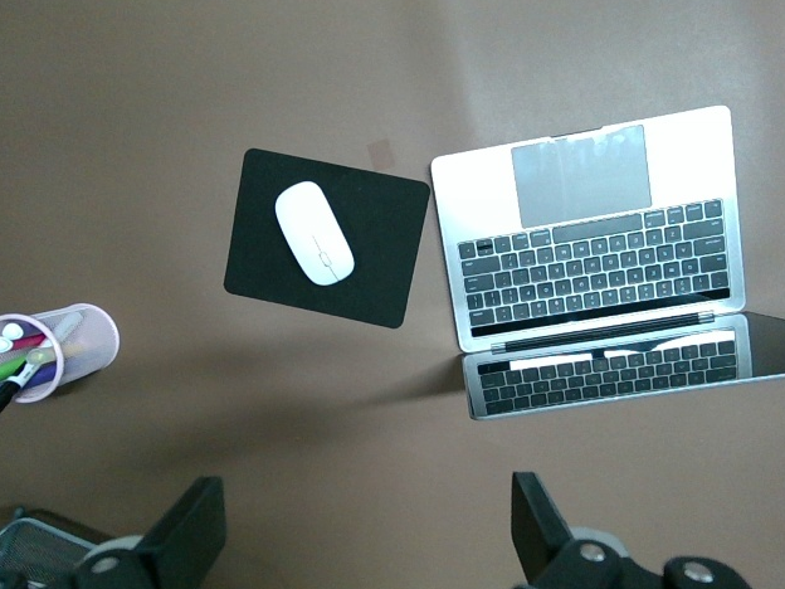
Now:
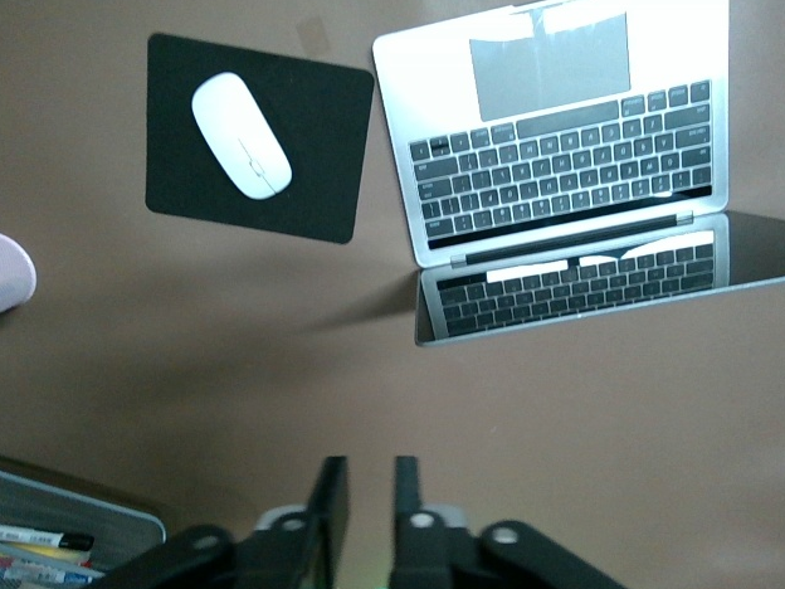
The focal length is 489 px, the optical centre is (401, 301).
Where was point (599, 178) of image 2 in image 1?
[626, 278]
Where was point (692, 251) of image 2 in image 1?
[715, 346]
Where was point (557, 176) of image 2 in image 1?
[588, 276]
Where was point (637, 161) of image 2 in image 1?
[660, 265]
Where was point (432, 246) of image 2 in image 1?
[474, 333]
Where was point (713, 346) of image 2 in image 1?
[742, 439]
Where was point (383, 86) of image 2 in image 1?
[437, 195]
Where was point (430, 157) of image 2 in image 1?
[476, 256]
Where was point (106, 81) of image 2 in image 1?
[205, 184]
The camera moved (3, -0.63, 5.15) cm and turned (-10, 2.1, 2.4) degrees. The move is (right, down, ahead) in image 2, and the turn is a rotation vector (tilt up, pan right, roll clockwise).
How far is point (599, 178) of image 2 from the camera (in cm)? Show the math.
Match in image 1: (626, 278)
Lens distortion: small
With the camera's turn undone = (626, 278) rotated by (10, -2.1, -2.4) degrees = (607, 183)
Disparity in x = 607 - 599 = 8 px, too small to triangulate
Depth: about 45.6 cm
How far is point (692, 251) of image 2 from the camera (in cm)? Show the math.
Match in image 1: (715, 346)
Lens distortion: small
With the camera's turn undone = (715, 346) rotated by (10, -2.1, -2.4) degrees = (690, 248)
Disparity in y = 248 - 251 = -3 px, too small to triangulate
Depth: about 36.8 cm
